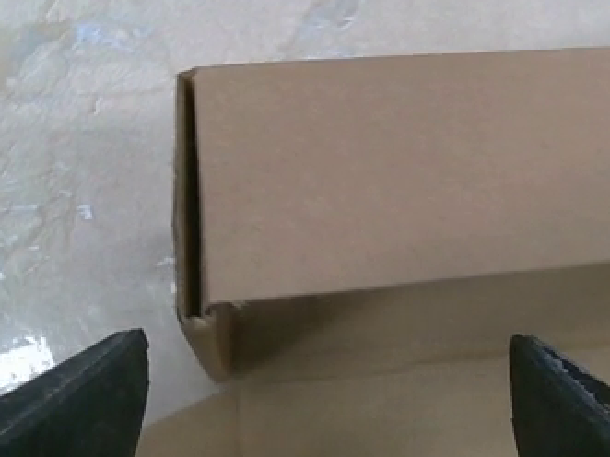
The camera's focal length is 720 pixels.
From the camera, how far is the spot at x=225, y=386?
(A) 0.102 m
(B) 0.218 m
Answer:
(B) 0.218 m
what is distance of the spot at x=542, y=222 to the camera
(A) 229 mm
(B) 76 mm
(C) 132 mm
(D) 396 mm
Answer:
(C) 132 mm
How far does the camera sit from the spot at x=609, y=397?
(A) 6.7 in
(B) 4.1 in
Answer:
(B) 4.1 in
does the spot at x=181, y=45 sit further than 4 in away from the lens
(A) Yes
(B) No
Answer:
(A) Yes
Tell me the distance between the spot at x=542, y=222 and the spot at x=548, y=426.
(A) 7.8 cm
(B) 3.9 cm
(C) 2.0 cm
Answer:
(B) 3.9 cm
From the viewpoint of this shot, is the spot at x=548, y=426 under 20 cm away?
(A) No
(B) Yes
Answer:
(B) Yes
